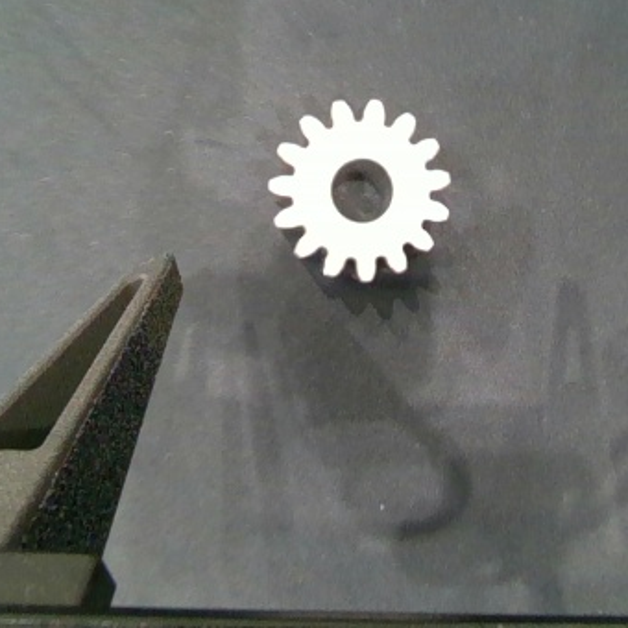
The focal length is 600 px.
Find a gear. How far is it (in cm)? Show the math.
Position in the image: (359, 141)
Edge pixels: (302, 129), (410, 245)
Size in the image = sqrt((410 - 302)^2 + (245 - 129)^2) = 158 px
True size: about 3.7 cm
Distance = focal length * true size / size in the image = 600 * 3.7 / 158 = 14.1 cm
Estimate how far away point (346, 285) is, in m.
0.166
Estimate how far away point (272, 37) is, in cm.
16.0
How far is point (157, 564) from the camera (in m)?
0.163
